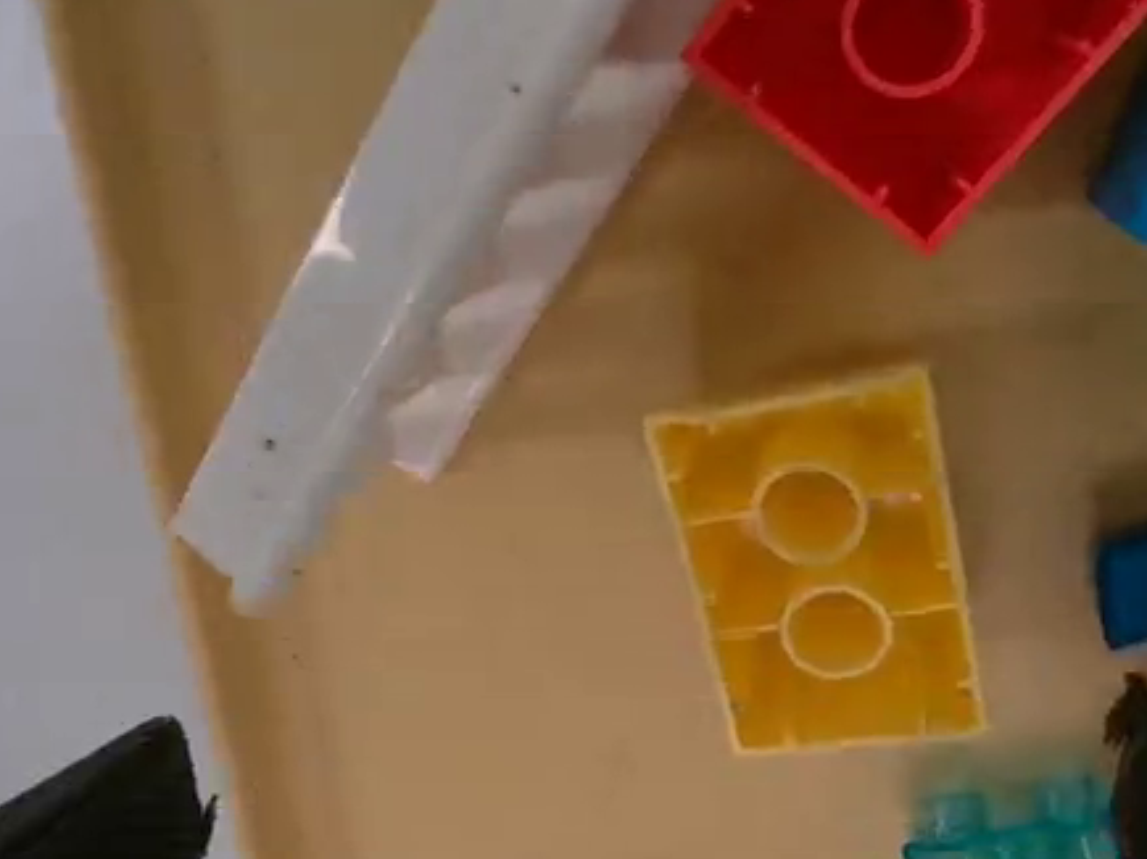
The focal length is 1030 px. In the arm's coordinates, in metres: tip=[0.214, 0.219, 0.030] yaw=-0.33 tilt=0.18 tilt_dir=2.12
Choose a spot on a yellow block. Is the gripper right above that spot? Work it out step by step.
Yellow block: pixel (818, 559)
Where the gripper would land: (694, 596)
Offset right in the picture ≈ 0.015 m
Offset up in the picture ≈ 0.006 m
Picture right, in the arm's axes = (cos(yaw), sin(yaw)) = (cos(-0.33), sin(-0.33)) = (0.946, -0.324)
Picture up, in the arm's axes = (-sin(yaw), cos(yaw)) = (0.324, 0.946)
Move = offset right × picture right + offset up × picture up = 0.015 × (0.946, -0.324) + 0.006 × (0.324, 0.946) = (0.016, 0.001) m
Goal = tip + move = (0.214, 0.219) + (0.016, 0.001) = (0.230, 0.220) m
Distance to move = √(0.016² + 0.001²) = 0.016 m
Lined up (within 0.02 m)? 0.016 < 0.02, so yes
